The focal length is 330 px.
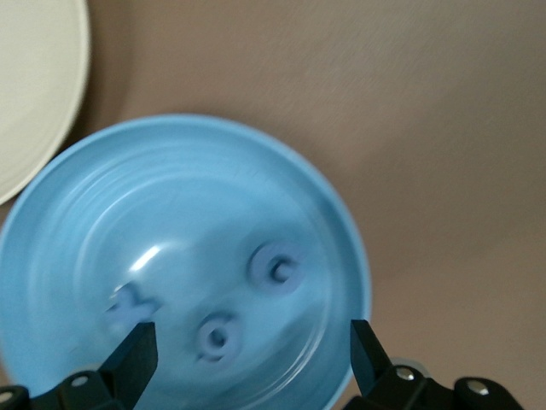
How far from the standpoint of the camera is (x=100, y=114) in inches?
7.40

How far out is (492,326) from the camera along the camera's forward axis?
211 mm

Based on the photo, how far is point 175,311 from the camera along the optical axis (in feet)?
0.653

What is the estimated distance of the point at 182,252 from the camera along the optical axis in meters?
0.196

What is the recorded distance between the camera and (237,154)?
0.593 feet

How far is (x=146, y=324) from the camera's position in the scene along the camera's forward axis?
0.142 m

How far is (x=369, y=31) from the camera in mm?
188

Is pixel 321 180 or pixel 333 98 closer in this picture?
pixel 321 180

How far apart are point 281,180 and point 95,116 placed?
113 millimetres

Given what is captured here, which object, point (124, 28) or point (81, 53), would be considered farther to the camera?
point (124, 28)

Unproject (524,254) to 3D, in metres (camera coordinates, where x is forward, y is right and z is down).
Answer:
(0.207, 0.158, 0.030)

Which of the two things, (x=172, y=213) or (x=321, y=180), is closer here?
(x=321, y=180)

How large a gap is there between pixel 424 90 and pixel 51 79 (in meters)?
0.212

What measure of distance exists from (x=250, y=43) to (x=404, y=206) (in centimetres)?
13.2

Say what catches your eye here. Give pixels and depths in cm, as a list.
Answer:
- blue plate (171,196): 19.1 cm

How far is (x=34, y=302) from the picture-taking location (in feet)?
0.608

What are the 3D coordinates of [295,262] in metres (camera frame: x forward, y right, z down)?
(0.190, 0.012, 0.032)

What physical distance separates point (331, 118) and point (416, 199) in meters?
0.071
